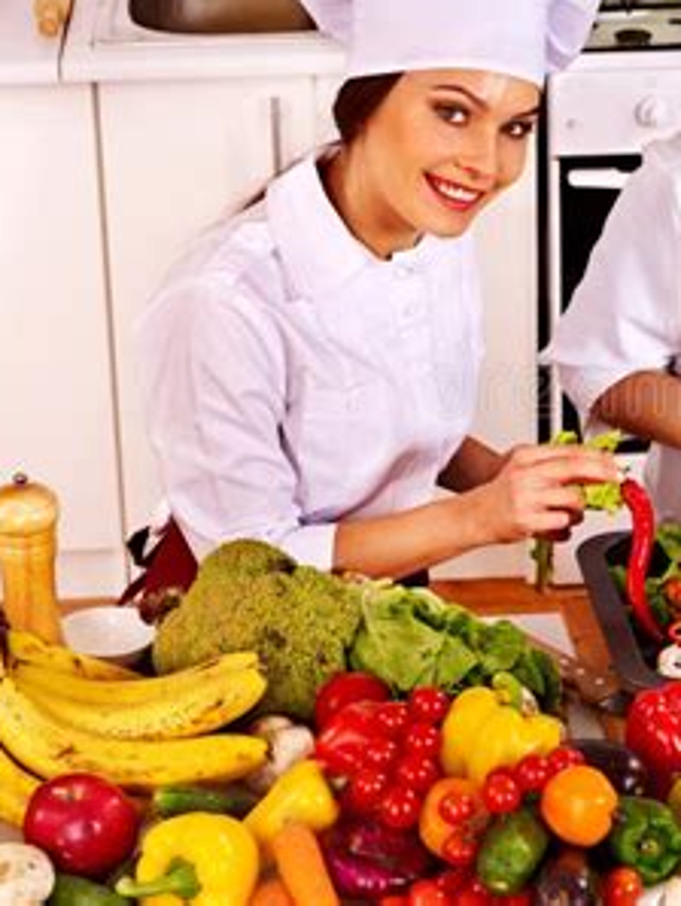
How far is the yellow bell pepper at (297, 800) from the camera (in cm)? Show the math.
Edges: (247, 827), (331, 785)
Real span ~ 7.5 cm
Apparent span = sqrt((331 - 247)**2 + (827 - 785)**2) = 94 px
Focal length ~ 2400 px
Depth = focal length * real span / apparent span = 2400 * 7.5 / 94 = 191.5 cm
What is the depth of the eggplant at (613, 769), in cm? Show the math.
Edges: (582, 738), (645, 795)
Real span ~ 6.8 cm
Apparent span = sqrt((645 - 582)**2 + (795 - 738)**2) = 85 px
Depth = focal length * real span / apparent span = 2400 * 6.8 / 85 = 192.0 cm
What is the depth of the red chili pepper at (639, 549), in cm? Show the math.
Edges: (636, 479), (646, 634)
Real span ~ 15.2 cm
Apparent span = sqrt((646 - 636)**2 + (634 - 479)**2) = 155 px
Depth = focal length * real span / apparent span = 2400 * 15.2 / 155 = 235.4 cm
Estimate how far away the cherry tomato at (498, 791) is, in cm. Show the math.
Edges: (501, 767), (501, 815)
Real span ~ 3.7 cm
Apparent span = 815 - 767 = 48 px
Depth = focal length * real span / apparent span = 2400 * 3.7 / 48 = 185.0 cm
